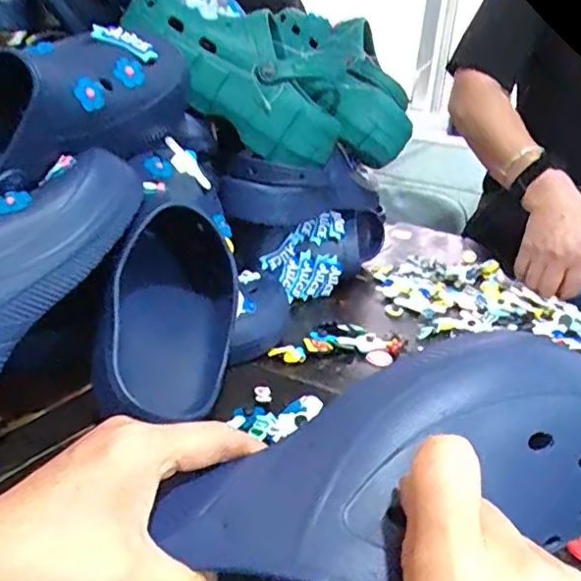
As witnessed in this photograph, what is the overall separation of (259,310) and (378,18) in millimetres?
1432

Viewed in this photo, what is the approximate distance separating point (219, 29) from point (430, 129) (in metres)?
1.367

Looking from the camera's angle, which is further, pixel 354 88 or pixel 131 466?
pixel 354 88

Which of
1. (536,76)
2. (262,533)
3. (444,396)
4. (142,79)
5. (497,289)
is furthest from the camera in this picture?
(536,76)

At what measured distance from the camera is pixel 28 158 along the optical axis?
17.66 inches

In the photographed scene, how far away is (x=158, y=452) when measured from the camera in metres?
0.255

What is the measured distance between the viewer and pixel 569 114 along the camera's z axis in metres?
0.857

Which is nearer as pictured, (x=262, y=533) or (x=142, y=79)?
(x=262, y=533)

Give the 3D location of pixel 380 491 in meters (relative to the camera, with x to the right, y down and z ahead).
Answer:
(0.036, 0.081, 0.242)

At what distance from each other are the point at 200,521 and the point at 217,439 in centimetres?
3.7

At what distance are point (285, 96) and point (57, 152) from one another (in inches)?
9.58

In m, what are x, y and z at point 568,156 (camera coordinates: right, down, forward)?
(0.401, -0.193, 0.859)

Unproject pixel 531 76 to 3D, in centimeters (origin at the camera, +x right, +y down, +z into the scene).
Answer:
(35.0, -31.2, 86.8)

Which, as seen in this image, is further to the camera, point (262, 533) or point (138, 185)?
point (138, 185)

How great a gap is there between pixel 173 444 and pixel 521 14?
83.7 centimetres

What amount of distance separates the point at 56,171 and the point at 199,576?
337mm

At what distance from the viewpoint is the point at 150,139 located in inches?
22.56

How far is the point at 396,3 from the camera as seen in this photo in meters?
1.750

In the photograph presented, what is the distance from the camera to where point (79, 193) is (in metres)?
0.443

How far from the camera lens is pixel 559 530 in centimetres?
28.6

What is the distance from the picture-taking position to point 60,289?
1.420ft

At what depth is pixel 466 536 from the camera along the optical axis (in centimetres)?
19.0

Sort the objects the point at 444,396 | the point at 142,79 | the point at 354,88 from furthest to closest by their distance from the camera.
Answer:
1. the point at 354,88
2. the point at 142,79
3. the point at 444,396
